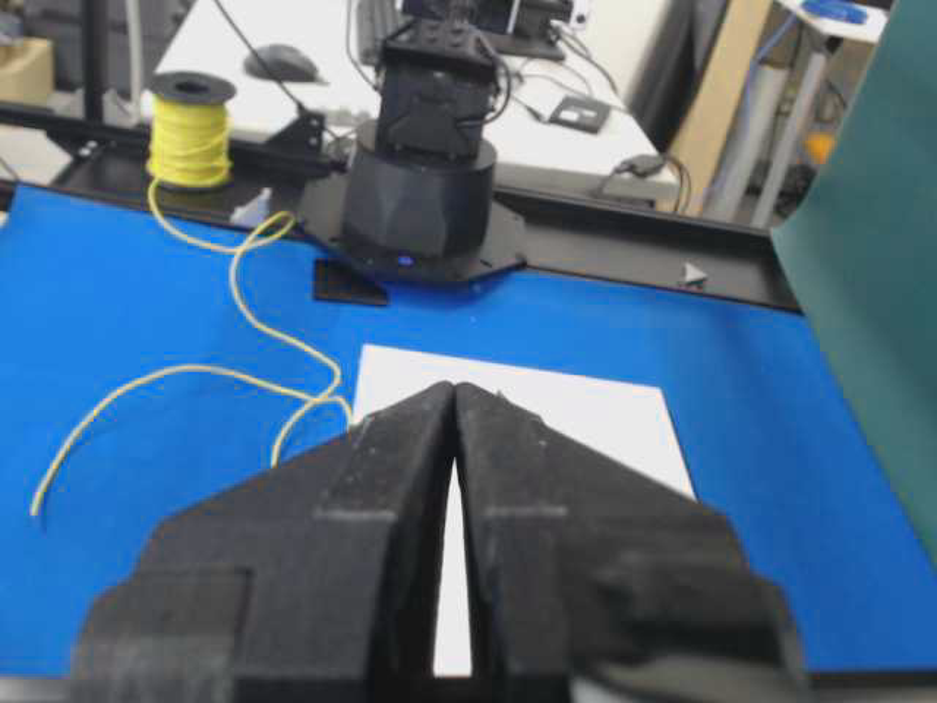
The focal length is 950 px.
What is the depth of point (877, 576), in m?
0.569
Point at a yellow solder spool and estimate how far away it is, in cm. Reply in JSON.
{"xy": [195, 131], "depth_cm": 83.1}
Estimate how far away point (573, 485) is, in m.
0.090
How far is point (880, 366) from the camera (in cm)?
66.4
